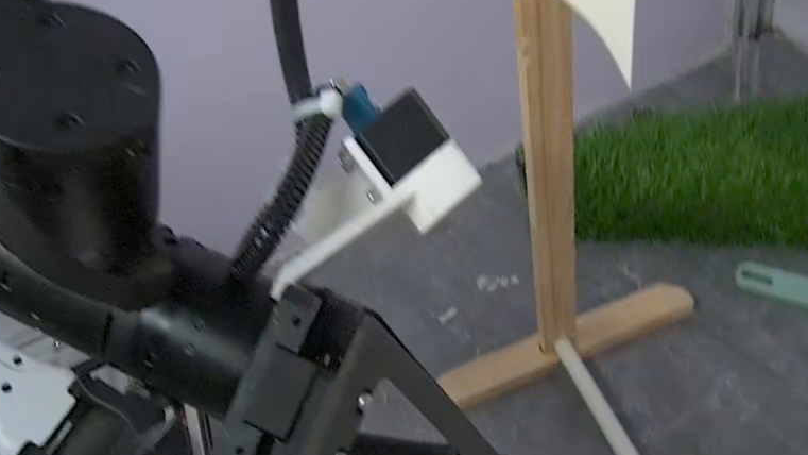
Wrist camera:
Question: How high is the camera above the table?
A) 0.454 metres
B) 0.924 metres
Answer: A

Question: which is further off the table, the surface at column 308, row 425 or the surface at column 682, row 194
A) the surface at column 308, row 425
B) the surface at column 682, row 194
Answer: A

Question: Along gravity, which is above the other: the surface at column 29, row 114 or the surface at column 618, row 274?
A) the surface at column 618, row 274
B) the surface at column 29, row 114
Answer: B

